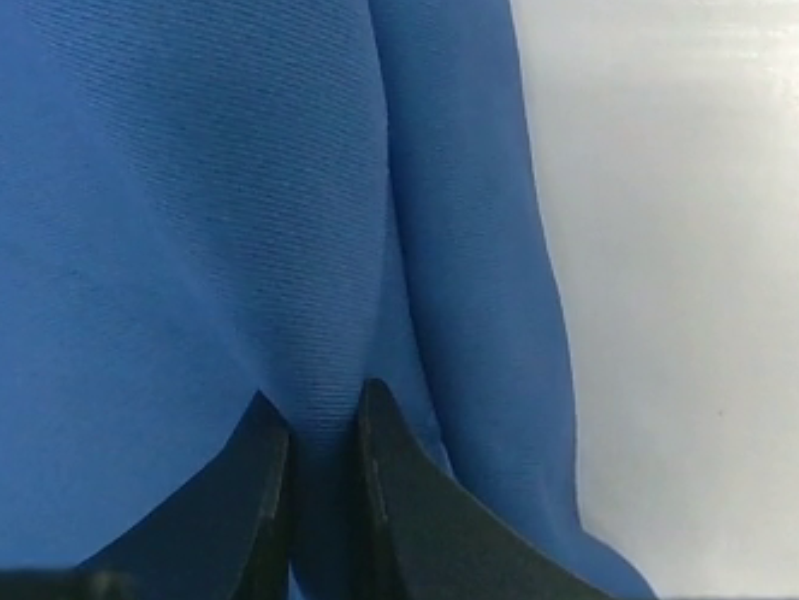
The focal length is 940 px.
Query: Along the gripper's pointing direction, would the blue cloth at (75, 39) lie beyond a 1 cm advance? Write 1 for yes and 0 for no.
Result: 1
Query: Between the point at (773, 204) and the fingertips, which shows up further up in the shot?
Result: the point at (773, 204)
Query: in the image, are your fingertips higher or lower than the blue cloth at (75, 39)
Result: lower
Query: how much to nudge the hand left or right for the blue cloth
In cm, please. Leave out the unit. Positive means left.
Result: 3.2
